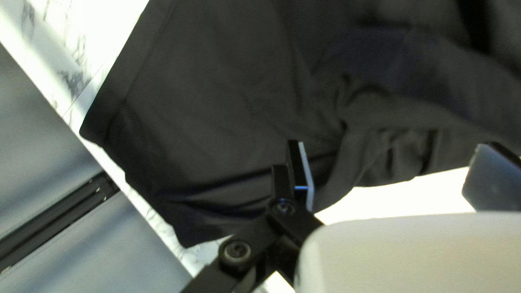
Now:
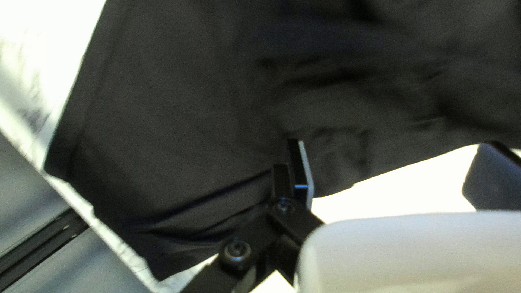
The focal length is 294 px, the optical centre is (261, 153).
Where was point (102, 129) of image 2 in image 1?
[145, 99]
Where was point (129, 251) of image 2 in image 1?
[157, 217]
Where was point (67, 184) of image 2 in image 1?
[103, 149]
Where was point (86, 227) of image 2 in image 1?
[117, 191]
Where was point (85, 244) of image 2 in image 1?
[114, 207]
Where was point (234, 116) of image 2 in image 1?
[289, 99]
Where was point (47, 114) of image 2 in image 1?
[89, 78]
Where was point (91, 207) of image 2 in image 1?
[123, 172]
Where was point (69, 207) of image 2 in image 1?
[102, 171]
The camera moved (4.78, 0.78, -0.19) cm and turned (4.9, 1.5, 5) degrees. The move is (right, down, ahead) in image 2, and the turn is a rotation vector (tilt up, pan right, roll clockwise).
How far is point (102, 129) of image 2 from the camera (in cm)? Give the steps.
Same point in image 1: (145, 99)
Lens distortion: small
Without the rotation = (145, 99) rotated by (-4.9, -1.5, -5) degrees = (134, 135)
Parallax in x = 134 - 102 = 32 px
Pixels from centre = 134 - 261 = -127 px
Depth = (focal length × move right - pixels from centre × move ahead) / parallax = (294 × 4.78 - (-127) × (-0.19)) / 32 = (1405.32 - 24.13) / 32 = 1381.19 / 32 = 43.2 cm
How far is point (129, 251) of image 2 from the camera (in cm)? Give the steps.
Same point in image 1: (157, 217)
Lens distortion: small
Without the rotation = (157, 217) rotated by (-4.9, -1.5, -5) degrees = (153, 254)
Parallax in x = 153 - 129 = 24 px
Pixels from centre = 153 - 261 = -108 px
Depth = (focal length × move right - pixels from centre × move ahead) / parallax = (294 × 4.78 - (-108) × (-0.19)) / 24 = (1405.32 - 20.52) / 24 = 1384.8 / 24 = 57.7 cm
